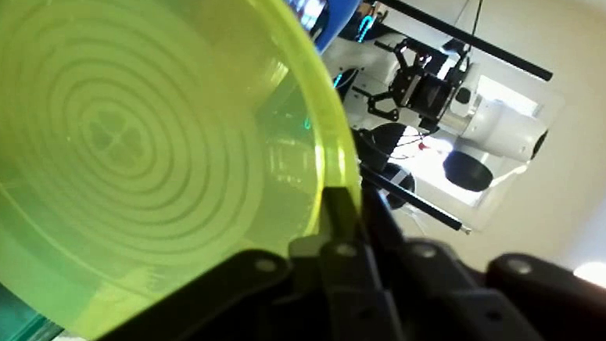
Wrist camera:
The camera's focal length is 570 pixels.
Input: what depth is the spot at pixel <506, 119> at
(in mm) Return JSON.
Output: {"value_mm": 1078}
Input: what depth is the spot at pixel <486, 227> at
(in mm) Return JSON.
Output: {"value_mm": 4285}
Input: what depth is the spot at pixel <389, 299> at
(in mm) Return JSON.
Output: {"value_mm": 104}
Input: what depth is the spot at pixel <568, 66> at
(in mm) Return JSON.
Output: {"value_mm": 4014}
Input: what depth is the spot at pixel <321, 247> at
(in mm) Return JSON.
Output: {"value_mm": 132}
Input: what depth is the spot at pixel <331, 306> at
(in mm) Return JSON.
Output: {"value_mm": 100}
